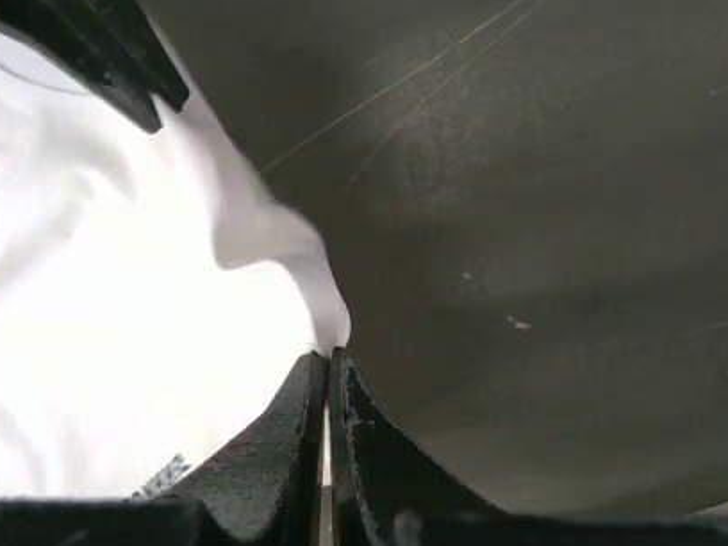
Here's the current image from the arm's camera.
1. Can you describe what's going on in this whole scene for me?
A piece of white fabric lies on a dark, scratched surface, filling much of the left side of the view. Black gripper jaws at the bottom are at its edge, and another dark, two-pronged tool reaches in from the top left to the same edge. The fabric's edge is rippled between them.
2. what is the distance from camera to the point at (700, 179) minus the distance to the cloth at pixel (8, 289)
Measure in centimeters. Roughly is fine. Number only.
-7
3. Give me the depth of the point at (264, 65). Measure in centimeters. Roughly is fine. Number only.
20
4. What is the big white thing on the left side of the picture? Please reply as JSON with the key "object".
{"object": "cloth"}
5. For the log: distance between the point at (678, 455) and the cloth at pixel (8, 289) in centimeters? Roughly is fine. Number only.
22
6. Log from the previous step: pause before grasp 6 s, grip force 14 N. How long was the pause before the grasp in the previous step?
6 s
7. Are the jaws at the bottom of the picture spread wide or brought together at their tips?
Their tips are brought together.
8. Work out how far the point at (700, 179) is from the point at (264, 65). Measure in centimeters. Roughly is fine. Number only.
12
